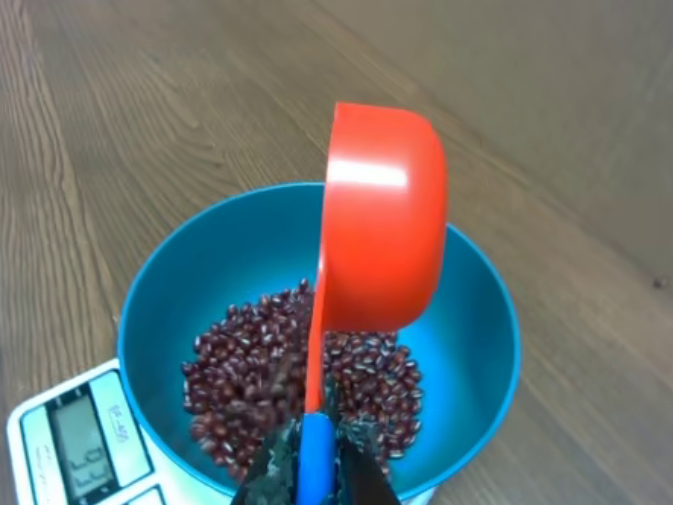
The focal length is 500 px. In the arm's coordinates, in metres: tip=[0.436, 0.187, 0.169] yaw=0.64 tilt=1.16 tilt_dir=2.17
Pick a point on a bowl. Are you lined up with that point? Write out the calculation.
Bowl: at (237, 256)
Spot straight below the gripper: below the picture
Offset right in the picture ≈ -0.043 m
Offset up in the picture ≈ 0.150 m
Picture right, in the arm's axes = (cos(yaw), sin(yaw)) = (cos(0.64), sin(0.64)) = (0.802, 0.597)
Picture up, in the arm's axes = (-sin(yaw), cos(yaw)) = (-0.597, 0.802)
Move = offset right * picture right + offset up * picture up = -0.043 * (0.802, 0.597) + 0.150 * (-0.597, 0.802) = (-0.124, 0.095) m
Target = tip + move = (0.436, 0.187) + (-0.124, 0.095) = (0.312, 0.282) m
Length of the move = sqrt((-0.124)^2 + 0.095^2) = 0.156 m
Lined up (within 0.02 m)? 0.156 >= 0.02, so no
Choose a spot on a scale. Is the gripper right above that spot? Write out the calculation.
Scale: at (107, 495)
Spot straight below the gripper: below the picture
Offset right in the picture ≈ -0.093 m
Offset up in the picture ≈ 0.038 m
Picture right, in the arm's axes = (cos(yaw), sin(yaw)) = (cos(0.64), sin(0.64)) = (0.802, 0.597)
Picture up, in the arm's axes = (-sin(yaw), cos(yaw)) = (-0.597, 0.802)
Move = offset right * picture right + offset up * picture up = -0.093 * (0.802, 0.597) + 0.038 * (-0.597, 0.802) = (-0.097, -0.025) m
Target = tip + move = (0.436, 0.187) + (-0.097, -0.025) = (0.339, 0.162) m
Length of the move = sqrt((-0.097)^2 + (-0.025)^2) = 0.100 m
Lined up (within 0.02 m)? 0.100 >= 0.02, so no
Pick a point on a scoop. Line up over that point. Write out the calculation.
Scoop: at (383, 218)
Spot straight below the gripper: below the picture
Offset right in the picture ≈ 0.009 m
Offset up in the picture ≈ 0.044 m
Picture right, in the arm's axes = (cos(yaw), sin(yaw)) = (cos(0.64), sin(0.64)) = (0.802, 0.597)
Picture up, in the arm's axes = (-sin(yaw), cos(yaw)) = (-0.597, 0.802)
Move = offset right * picture right + offset up * picture up = 0.009 * (0.802, 0.597) + 0.044 * (-0.597, 0.802) = (-0.019, 0.041) m
Target = tip + move = (0.436, 0.187) + (-0.019, 0.041) = (0.417, 0.228) m
Length of the move = sqrt((-0.019)^2 + 0.041^2) = 0.045 m
Already lined up (within 0.02 m)? 0.045 >= 0.02, so no
